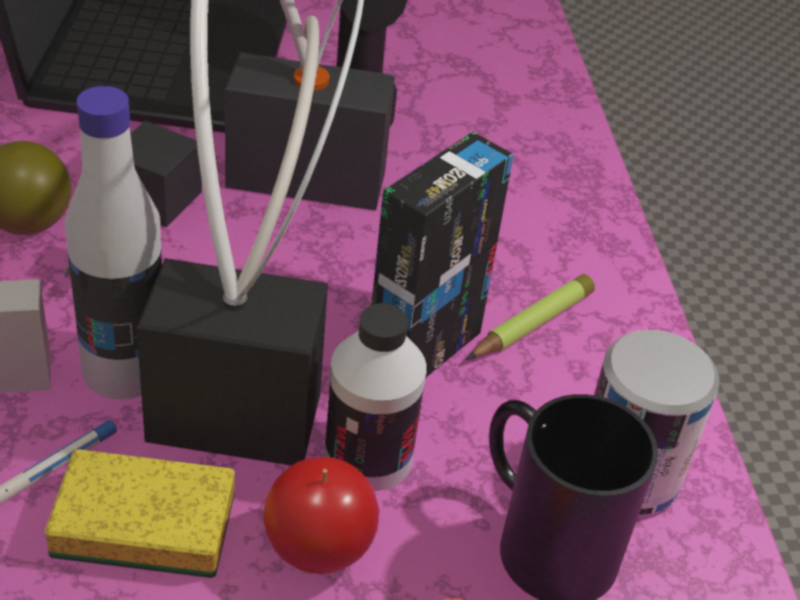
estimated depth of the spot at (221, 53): 1.212 m
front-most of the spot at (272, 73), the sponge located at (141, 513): the sponge located at (141, 513)
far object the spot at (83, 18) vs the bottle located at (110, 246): the spot at (83, 18)
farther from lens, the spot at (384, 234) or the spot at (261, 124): the spot at (261, 124)
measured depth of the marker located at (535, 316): 0.981 m
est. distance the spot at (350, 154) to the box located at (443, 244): 0.217 m
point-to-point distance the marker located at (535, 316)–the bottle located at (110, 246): 0.335 m
